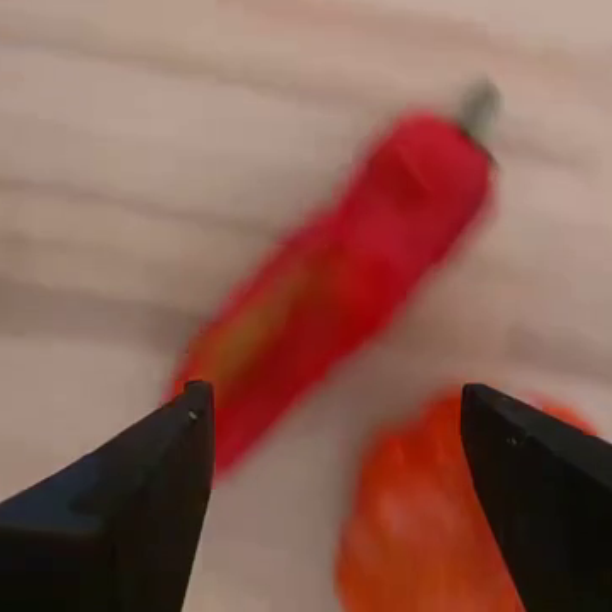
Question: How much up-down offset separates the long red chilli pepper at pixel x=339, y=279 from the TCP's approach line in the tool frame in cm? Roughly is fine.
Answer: up 1 cm

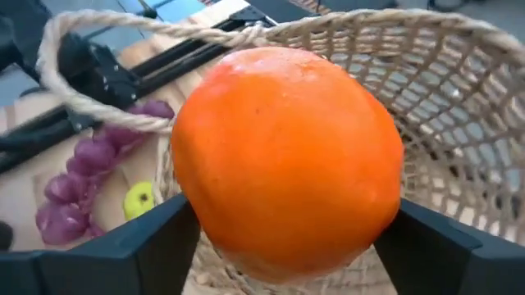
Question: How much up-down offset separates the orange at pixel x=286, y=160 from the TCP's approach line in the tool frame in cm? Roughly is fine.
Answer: up 3 cm

